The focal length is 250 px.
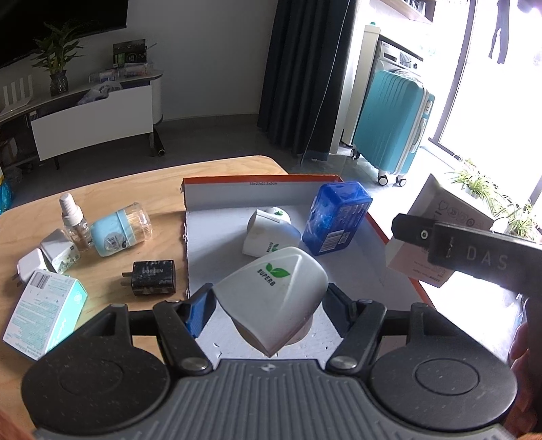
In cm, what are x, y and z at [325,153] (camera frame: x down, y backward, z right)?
(-43.3, -131.0, 29.9)

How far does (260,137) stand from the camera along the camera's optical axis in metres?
1.498

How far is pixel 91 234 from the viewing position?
0.227 metres

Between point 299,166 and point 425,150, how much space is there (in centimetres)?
172.6

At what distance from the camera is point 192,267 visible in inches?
10.34

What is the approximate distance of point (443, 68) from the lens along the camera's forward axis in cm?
168.2

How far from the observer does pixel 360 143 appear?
1.427 meters

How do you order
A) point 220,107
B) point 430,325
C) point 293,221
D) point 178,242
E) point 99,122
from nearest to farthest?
point 430,325 < point 178,242 < point 293,221 < point 99,122 < point 220,107

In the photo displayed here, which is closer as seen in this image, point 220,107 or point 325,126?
point 325,126

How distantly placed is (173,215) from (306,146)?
105.4cm

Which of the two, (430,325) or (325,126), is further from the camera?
(325,126)

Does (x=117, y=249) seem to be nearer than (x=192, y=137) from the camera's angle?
Yes

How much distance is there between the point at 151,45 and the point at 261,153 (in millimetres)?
930

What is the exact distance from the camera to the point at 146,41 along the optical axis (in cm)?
97.7

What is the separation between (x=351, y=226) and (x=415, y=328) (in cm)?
21.6

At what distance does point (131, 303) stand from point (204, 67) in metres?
1.507

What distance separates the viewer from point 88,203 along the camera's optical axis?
0.318 metres

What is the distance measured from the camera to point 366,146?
137.3 centimetres

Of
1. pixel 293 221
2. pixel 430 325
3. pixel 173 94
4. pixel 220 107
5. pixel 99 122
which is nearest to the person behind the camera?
pixel 430 325

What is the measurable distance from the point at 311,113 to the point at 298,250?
116.4 cm

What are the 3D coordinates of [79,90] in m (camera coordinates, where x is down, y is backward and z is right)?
(-0.664, -0.784, -0.887)

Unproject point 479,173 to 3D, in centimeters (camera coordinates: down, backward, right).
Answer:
(-44.3, -137.2, 155.4)

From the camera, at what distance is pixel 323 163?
1374 millimetres
